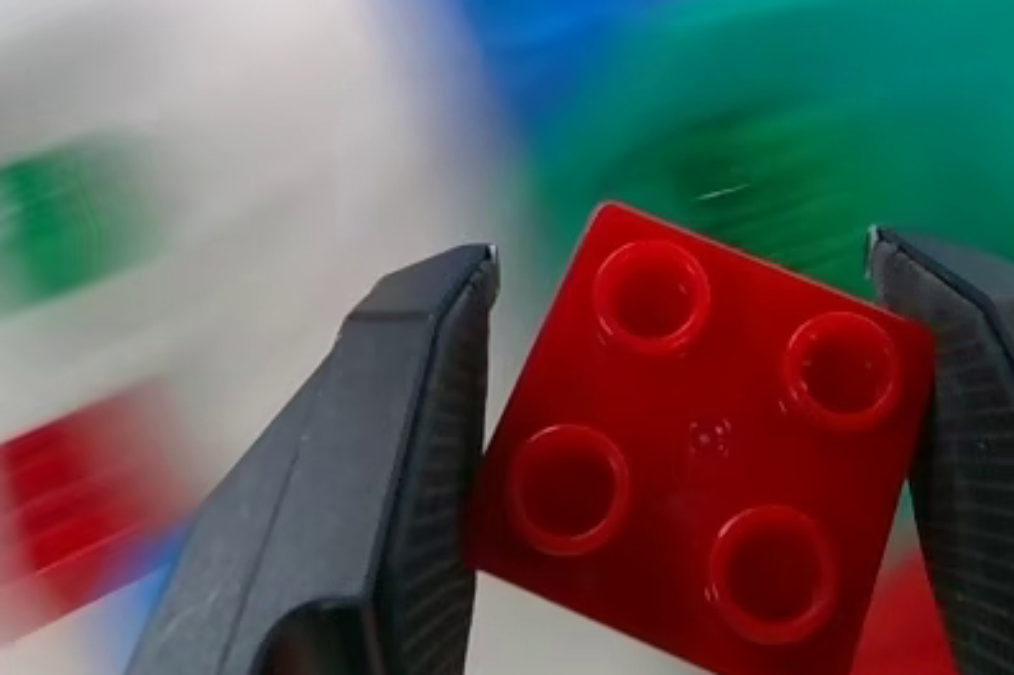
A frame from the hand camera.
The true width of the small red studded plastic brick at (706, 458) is 3.2 cm.
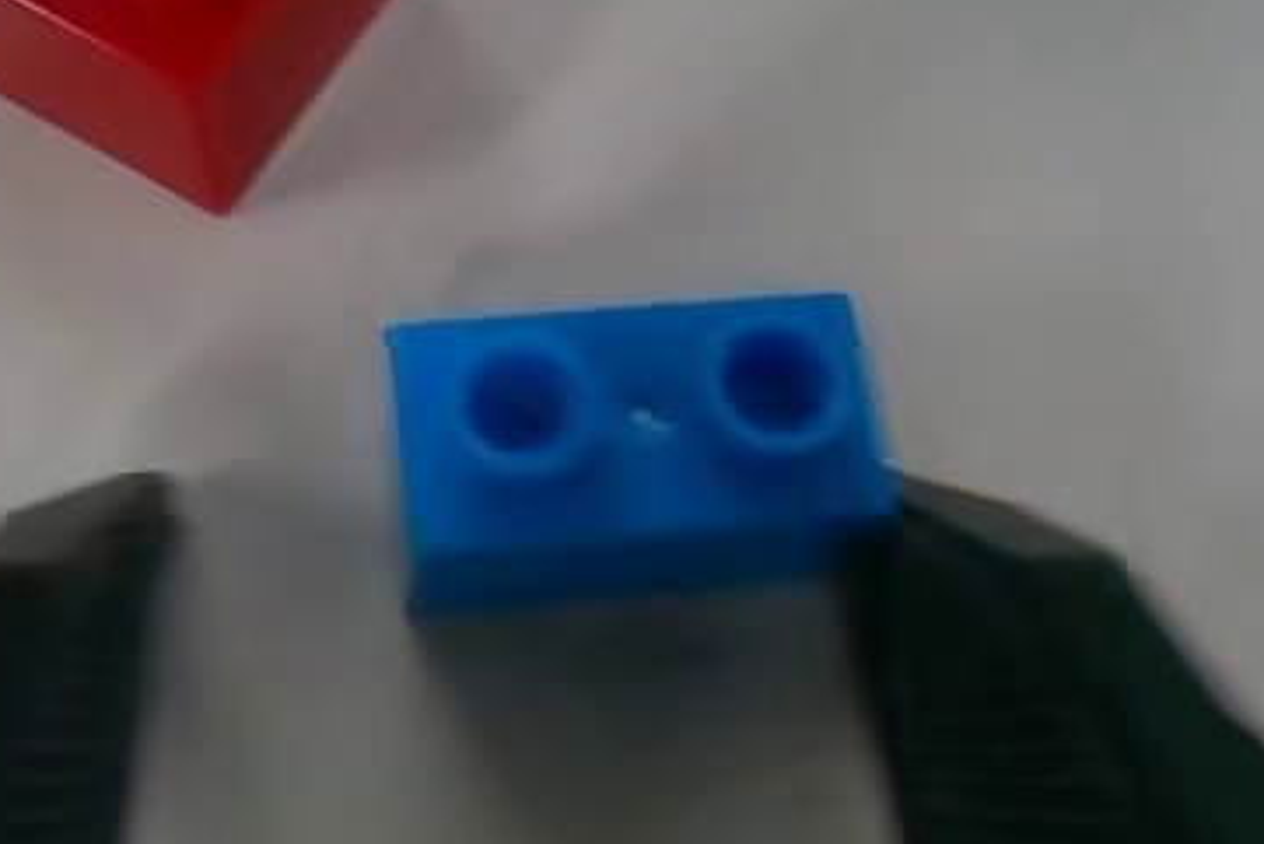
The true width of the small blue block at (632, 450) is 2.1 cm.
